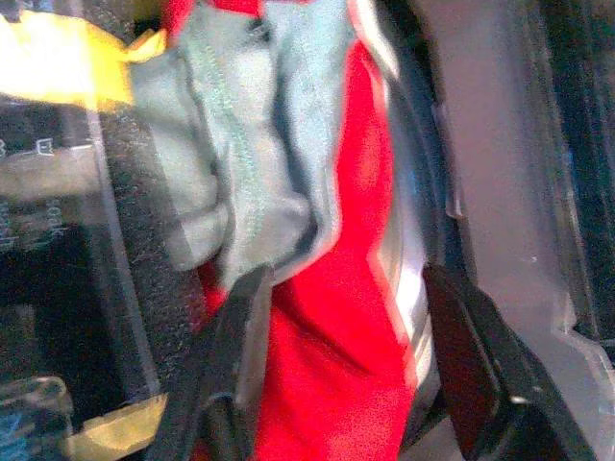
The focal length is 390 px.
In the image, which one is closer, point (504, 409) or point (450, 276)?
point (504, 409)

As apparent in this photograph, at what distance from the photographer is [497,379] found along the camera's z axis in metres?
0.07

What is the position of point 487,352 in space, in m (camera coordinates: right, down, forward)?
(0.034, 0.024, 0.073)

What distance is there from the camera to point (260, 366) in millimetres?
84

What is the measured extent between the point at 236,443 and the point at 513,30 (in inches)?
12.74

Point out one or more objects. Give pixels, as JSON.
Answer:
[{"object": "red garment", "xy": [336, 336]}]

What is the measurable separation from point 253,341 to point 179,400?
0.062 feet

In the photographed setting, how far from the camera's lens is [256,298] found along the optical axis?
0.09 m

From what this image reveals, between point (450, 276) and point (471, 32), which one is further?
point (471, 32)

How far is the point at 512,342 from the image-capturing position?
76 millimetres

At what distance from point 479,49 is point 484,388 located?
0.31 metres

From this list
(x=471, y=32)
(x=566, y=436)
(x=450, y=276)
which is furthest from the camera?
(x=471, y=32)

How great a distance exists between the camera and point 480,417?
73mm

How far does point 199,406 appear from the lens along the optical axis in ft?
0.22

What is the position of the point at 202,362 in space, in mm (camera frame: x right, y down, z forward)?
(-20, 26, 74)

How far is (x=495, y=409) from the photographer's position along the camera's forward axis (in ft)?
0.22

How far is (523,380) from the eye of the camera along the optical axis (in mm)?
68
